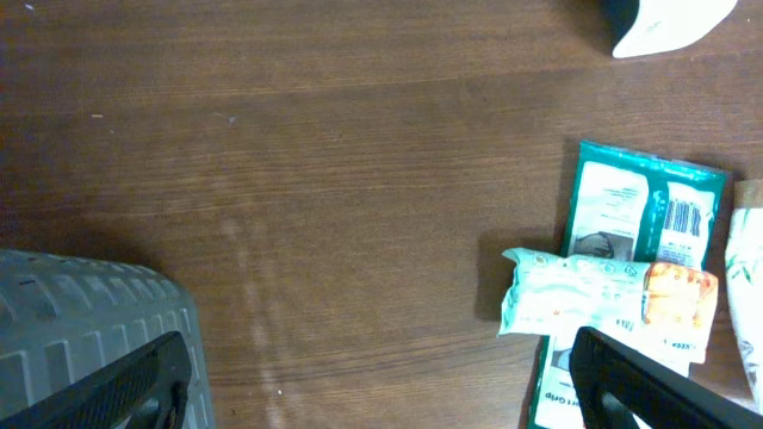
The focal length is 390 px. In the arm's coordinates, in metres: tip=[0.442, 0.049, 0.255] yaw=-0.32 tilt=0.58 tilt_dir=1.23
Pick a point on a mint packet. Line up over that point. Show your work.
Mint packet: at (645, 203)
Spot straight below the gripper: (377, 287)
Error right in the picture ≈ 0.247 m
Error up in the picture ≈ 0.078 m
Picture right, in the arm's axes = (cos(yaw), sin(yaw)) = (cos(-0.32), sin(-0.32)) = (0.949, -0.315)
Picture up, in the arm's axes = (-sin(yaw), cos(yaw)) = (0.315, 0.949)
Move = error right · picture right + error up · picture up = 0.247 · (0.949, -0.315) + 0.078 · (0.315, 0.949) = (0.259, -0.004) m
Goal = tip + move = (0.442, 0.049) + (0.259, -0.004) = (0.701, 0.045) m
Length of the move = √(0.259² + (-0.004)²) = 0.259 m
Already lined up (within 0.02 m)? 0.259 ≥ 0.02, so no
